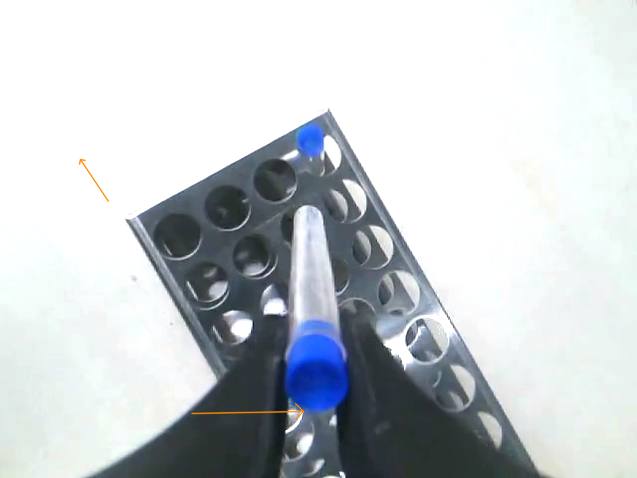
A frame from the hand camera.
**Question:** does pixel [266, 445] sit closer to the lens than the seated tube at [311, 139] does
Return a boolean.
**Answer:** True

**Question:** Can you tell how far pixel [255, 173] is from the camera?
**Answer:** 231mm

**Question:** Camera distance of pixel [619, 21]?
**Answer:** 382mm

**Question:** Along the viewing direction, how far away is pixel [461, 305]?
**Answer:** 334mm

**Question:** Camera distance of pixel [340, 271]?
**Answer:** 237mm

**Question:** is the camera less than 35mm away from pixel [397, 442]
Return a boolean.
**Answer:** False

